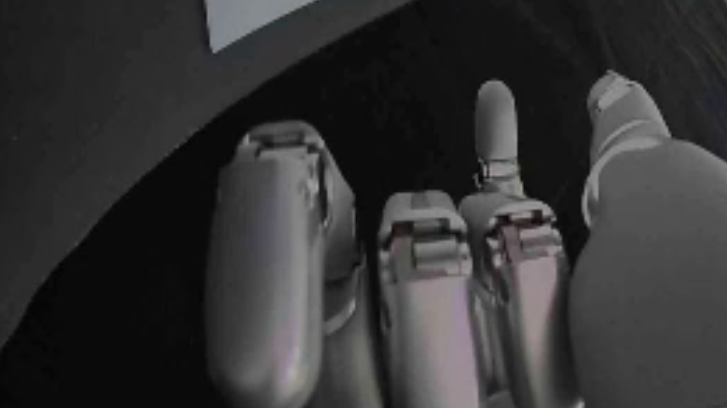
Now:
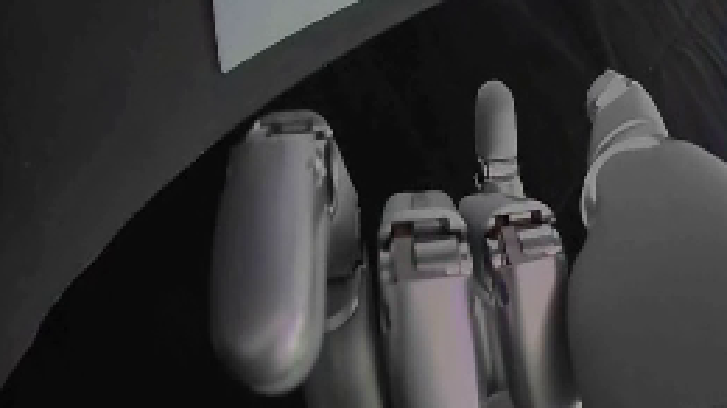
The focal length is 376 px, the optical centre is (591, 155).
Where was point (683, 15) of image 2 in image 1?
[681, 14]
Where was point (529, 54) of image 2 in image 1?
[526, 48]
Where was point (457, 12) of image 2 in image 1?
[454, 4]
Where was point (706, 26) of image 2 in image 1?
[704, 26]
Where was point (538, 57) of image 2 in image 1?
[535, 51]
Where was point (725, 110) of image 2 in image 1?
[722, 110]
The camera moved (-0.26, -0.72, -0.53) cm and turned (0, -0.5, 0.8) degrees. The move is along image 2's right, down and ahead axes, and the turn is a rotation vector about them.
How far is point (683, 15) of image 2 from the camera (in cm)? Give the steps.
Same point in image 1: (681, 14)
Lens distortion: too large to triangulate
Estimated depth ≈ 177.6 cm
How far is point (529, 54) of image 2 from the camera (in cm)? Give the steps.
Same point in image 1: (526, 48)
Lens distortion: too large to triangulate
Estimated depth ≈ 84.8 cm
